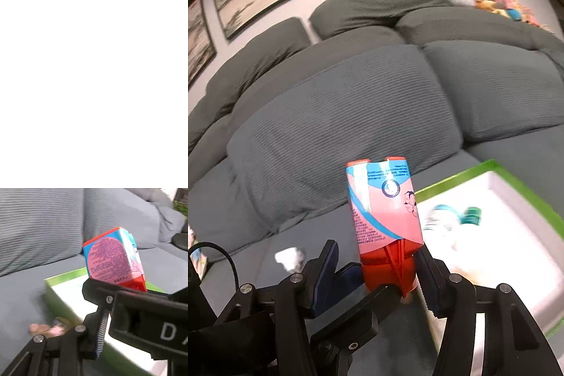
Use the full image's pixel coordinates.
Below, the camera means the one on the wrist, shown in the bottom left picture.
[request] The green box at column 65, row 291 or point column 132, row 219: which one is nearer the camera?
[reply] The green box at column 65, row 291 is closer.
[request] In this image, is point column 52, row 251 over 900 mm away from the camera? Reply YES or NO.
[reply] NO
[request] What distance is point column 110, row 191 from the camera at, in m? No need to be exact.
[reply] Looks like 0.50 m.
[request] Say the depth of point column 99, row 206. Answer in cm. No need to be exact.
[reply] I'd say 49 cm.
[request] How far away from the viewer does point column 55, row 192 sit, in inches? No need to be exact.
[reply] It's roughly 13 in from the lens.
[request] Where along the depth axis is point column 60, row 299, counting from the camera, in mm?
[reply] It's about 228 mm away.
